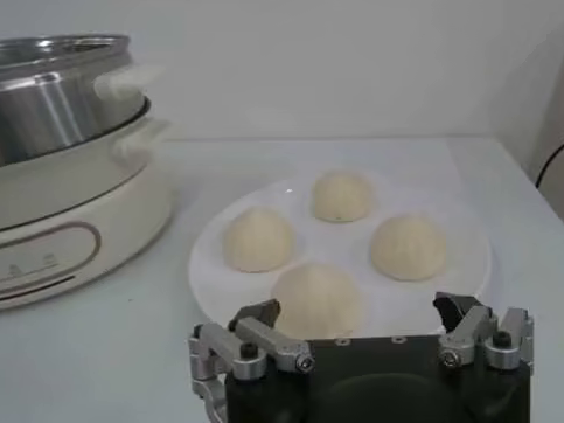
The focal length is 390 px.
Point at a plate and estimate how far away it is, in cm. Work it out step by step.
Position in the image: (329, 243)
Endpoints: (197, 238), (490, 266)
Size in the image = √((490 - 197)² + (266 - 238)²) = 294 px
Physical size ≈ 31.4 cm
Depth = focal length × physical size / size in the image = 390 × 31.4 / 294 = 41.7 cm
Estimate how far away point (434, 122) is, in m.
0.74
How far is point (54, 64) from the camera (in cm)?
33.3
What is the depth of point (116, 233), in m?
0.42
